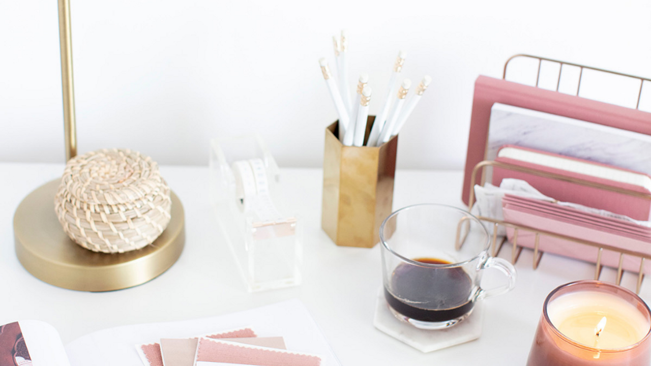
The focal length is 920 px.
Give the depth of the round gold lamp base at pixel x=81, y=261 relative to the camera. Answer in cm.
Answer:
Around 81.4cm
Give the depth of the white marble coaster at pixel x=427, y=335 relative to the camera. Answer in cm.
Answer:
Around 78.2cm
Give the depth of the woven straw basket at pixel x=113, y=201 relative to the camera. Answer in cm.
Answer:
Around 79.2cm
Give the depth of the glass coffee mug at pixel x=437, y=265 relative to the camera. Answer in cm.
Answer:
Around 74.2cm
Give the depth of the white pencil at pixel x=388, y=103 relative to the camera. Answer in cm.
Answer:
Around 85.5cm
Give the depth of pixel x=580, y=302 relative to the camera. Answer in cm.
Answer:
Around 73.8cm
